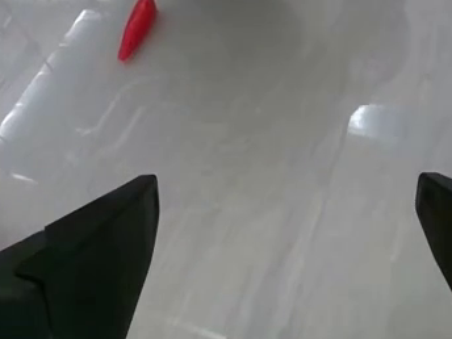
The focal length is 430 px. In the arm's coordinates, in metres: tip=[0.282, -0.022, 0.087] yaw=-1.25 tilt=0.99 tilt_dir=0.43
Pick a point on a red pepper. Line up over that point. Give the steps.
Red pepper: at (142, 17)
Going straight down, the gripper lands at: (309, 302)
Offset right in the picture ≈ -0.106 m
Offset up in the picture ≈ 0.205 m
Picture right, in the arm's axes = (cos(yaw), sin(yaw)) = (cos(-1.25), sin(-1.25)) = (0.315, -0.949)
Picture up, in the arm's axes = (-sin(yaw), cos(yaw)) = (0.949, 0.315)
Move = offset right × picture right + offset up × picture up = -0.106 × (0.315, -0.949) + 0.205 × (0.949, 0.315) = (0.161, 0.165) m
Target = tip + move = (0.282, -0.022) + (0.161, 0.165) = (0.443, 0.143) m
Length of the move = √(0.161² + 0.165²) = 0.231 m
Already lined up (within 0.02 m)? 0.231 ≥ 0.02, so no
